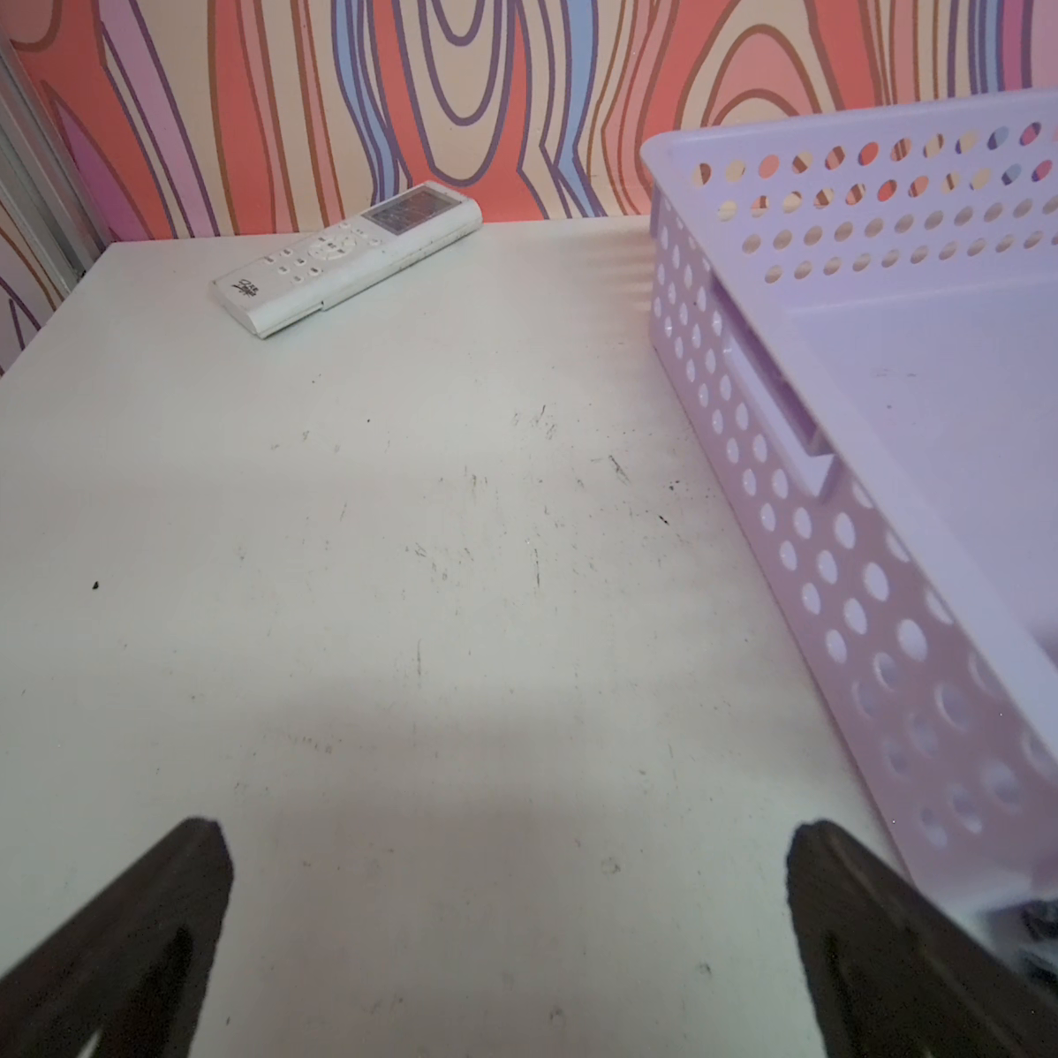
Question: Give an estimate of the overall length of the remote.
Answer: 15.6 cm

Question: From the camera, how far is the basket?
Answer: 25.7 cm

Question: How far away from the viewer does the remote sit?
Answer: 33.3 cm

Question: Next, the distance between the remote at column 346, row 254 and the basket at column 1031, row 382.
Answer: 33.7 cm

